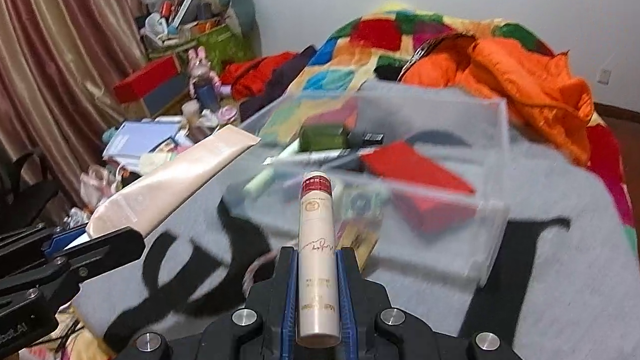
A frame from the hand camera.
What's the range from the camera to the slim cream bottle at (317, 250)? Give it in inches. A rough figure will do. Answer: 5 in
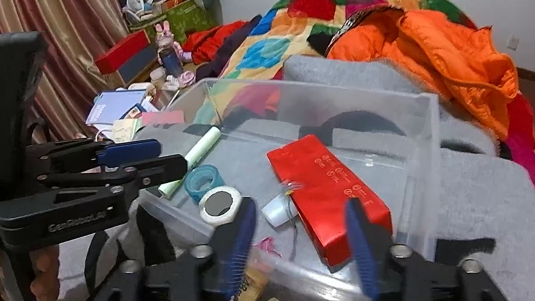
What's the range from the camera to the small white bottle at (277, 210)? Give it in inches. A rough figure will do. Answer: 8 in
